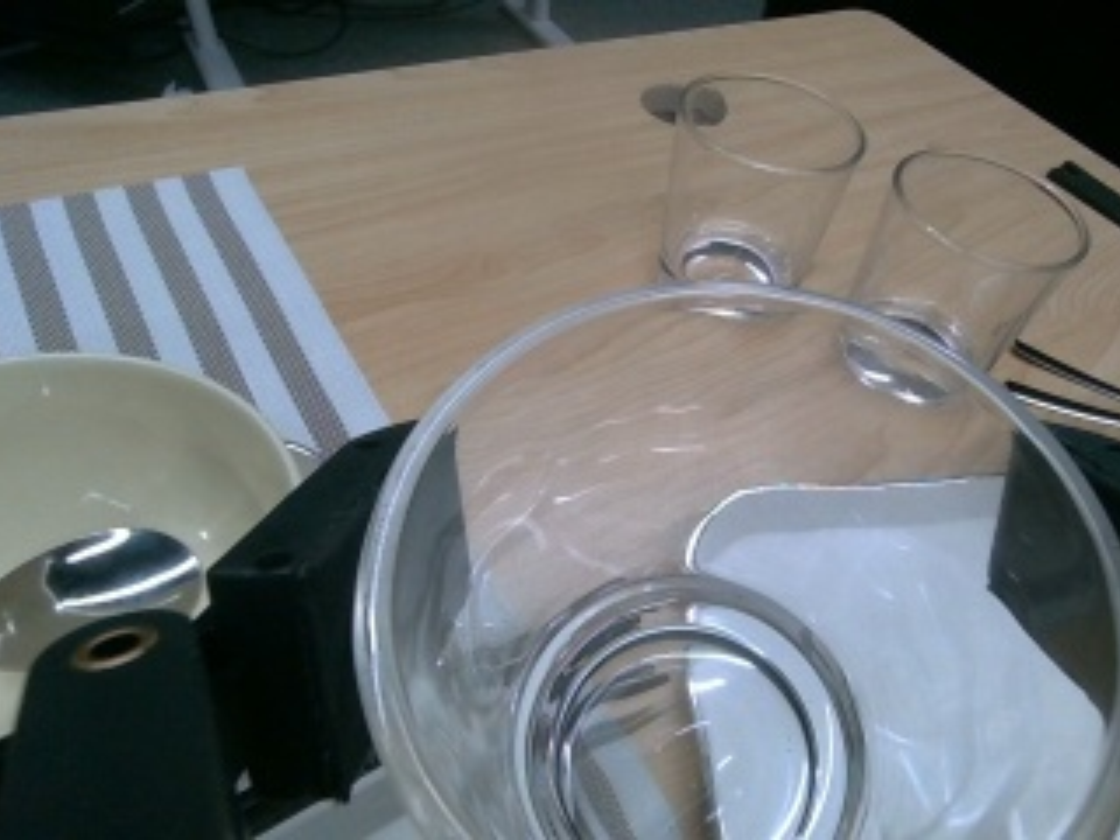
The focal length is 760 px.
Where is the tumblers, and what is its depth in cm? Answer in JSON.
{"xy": [768, 180], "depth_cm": 27.0}
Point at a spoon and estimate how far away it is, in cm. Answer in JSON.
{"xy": [99, 579], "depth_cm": 19.6}
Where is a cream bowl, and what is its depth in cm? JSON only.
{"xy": [64, 460], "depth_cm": 19.6}
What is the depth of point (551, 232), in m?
0.357
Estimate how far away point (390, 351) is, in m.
0.295
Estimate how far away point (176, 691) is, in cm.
5.6
